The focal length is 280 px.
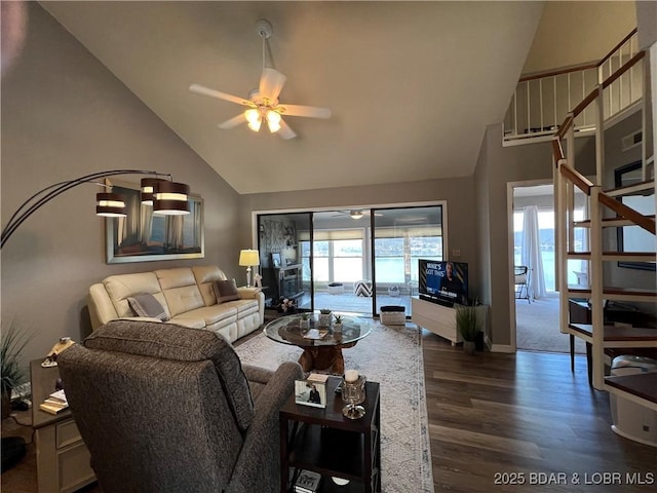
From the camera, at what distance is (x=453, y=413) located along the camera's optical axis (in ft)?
7.68

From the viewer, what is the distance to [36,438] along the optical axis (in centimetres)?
146

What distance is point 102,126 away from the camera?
3564 millimetres

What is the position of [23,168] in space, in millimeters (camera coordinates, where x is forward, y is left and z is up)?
(2850, 3074, 780)

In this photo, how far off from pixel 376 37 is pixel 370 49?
14cm

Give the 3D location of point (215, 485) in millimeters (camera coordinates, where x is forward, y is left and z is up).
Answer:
(1083, 434, -913)

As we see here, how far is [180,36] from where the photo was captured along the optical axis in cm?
309

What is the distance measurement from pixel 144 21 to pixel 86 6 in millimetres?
577

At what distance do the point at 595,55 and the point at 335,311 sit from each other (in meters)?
5.99

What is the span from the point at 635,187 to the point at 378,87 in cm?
257

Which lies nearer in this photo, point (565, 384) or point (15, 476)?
point (15, 476)

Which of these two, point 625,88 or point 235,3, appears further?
point 625,88

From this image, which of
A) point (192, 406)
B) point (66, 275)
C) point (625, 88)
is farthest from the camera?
point (625, 88)

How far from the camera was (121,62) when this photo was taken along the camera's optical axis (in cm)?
354

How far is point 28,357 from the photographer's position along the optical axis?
112 inches

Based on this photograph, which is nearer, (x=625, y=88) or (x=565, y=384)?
(x=565, y=384)

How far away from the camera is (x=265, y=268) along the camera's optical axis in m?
6.02

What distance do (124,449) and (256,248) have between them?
4845 millimetres

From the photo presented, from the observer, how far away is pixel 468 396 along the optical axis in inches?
102

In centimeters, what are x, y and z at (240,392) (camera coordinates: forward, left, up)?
(117, 36, -60)

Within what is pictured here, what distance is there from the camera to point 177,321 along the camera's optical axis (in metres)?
3.37

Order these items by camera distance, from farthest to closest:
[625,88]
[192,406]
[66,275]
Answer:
[625,88] → [66,275] → [192,406]

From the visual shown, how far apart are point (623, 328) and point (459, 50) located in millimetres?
2872
